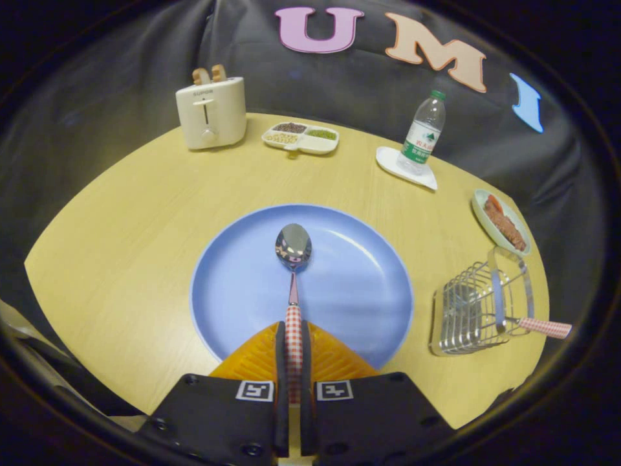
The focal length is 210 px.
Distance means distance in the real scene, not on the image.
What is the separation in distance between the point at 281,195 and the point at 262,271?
0.140 meters

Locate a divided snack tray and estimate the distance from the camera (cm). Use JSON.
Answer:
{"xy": [301, 137], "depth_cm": 41.1}

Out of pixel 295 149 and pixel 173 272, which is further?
pixel 295 149

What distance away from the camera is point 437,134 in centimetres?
31.6

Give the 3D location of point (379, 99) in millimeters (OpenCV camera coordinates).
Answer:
(213, -457, 485)

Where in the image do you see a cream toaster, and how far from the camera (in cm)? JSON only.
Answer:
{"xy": [211, 111], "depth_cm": 29.9}

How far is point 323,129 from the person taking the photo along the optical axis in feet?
1.503

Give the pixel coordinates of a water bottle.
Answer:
(422,134)

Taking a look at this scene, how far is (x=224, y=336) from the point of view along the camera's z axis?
15.6 centimetres

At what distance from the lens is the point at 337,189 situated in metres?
0.326

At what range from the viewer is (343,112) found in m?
0.559

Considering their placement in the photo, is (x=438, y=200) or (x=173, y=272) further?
(x=438, y=200)

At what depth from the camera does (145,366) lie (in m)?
0.121

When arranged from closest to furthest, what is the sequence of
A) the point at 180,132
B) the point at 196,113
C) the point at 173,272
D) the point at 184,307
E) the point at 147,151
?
the point at 184,307 → the point at 173,272 → the point at 196,113 → the point at 147,151 → the point at 180,132

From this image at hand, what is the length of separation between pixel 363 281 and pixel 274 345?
0.139m

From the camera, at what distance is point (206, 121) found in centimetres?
31.4

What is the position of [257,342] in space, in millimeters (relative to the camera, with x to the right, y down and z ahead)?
(-31, 75, 108)

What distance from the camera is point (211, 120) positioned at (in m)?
0.318

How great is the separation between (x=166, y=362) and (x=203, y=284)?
4.27 inches

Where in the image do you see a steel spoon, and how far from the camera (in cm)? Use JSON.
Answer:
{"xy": [292, 248], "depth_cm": 21.0}

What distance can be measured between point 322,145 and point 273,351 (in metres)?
0.409

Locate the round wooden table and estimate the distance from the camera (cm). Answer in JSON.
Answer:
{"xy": [137, 246], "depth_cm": 21.4}

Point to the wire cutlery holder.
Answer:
(475, 307)
